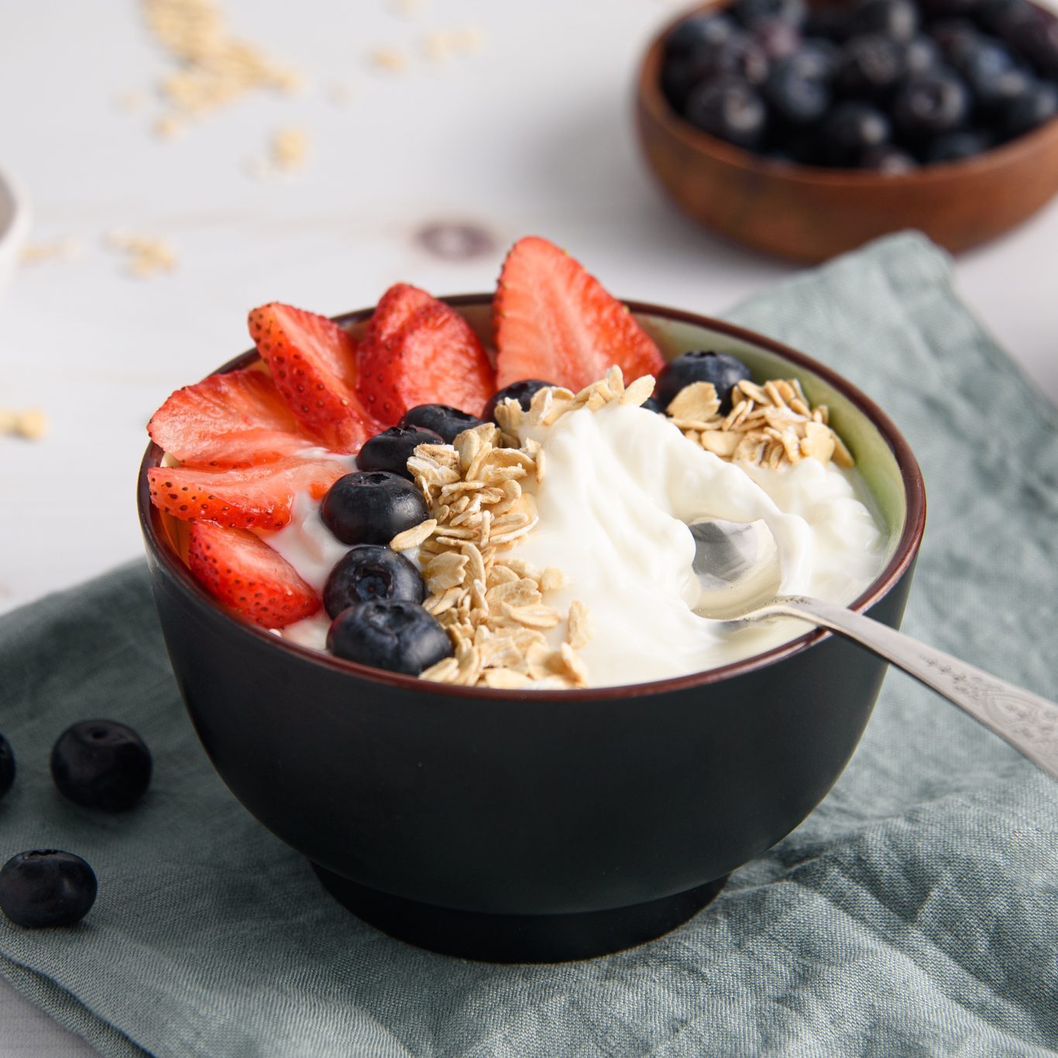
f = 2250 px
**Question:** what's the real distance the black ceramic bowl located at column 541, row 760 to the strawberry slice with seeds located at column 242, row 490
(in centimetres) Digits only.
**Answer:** 7.3

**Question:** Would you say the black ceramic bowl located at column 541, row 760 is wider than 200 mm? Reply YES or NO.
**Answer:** NO

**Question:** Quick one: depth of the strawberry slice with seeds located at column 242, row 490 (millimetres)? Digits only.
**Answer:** 372

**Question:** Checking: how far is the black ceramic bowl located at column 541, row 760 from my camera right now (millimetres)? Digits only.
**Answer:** 336

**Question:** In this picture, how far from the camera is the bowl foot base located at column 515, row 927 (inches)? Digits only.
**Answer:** 14.8

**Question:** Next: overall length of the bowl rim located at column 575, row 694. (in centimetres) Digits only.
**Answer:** 11.9

